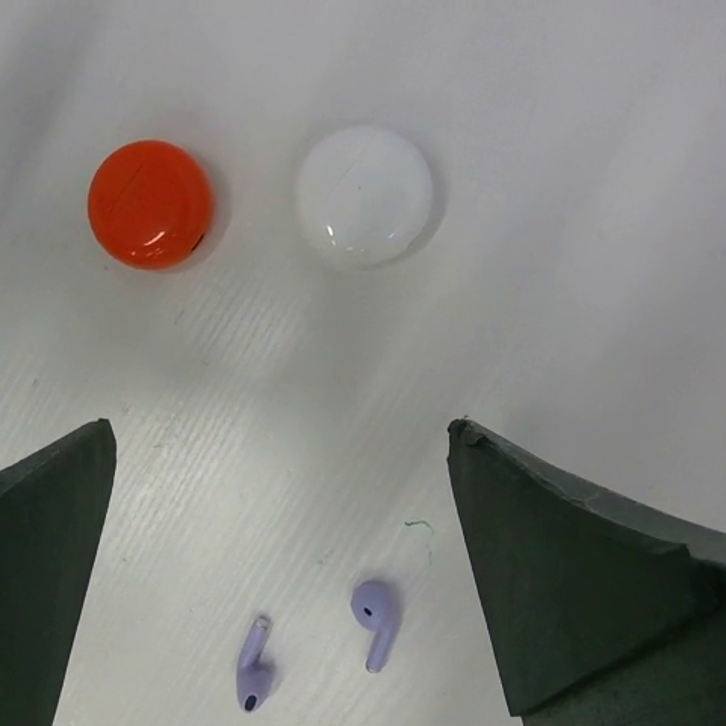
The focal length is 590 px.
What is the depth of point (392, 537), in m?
0.22
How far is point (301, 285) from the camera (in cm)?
22.7
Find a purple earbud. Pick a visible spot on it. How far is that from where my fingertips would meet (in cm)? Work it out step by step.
Where the fingertips would meet: pixel (280, 431), depth ≈ 14.9 cm
Purple earbud: pixel (372, 601), depth ≈ 21.2 cm
Ahead = object depth - fingertip depth = 21.2 - 14.9 = 6.3 cm
Right of the fingertips ≈ 3.3 cm
Down from the fingertips ≈ 6.8 cm
Distance = √(ahead² + right² + down²) = √(6.3² + 3.3² + 6.8²) = 9.8 cm
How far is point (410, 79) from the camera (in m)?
0.22
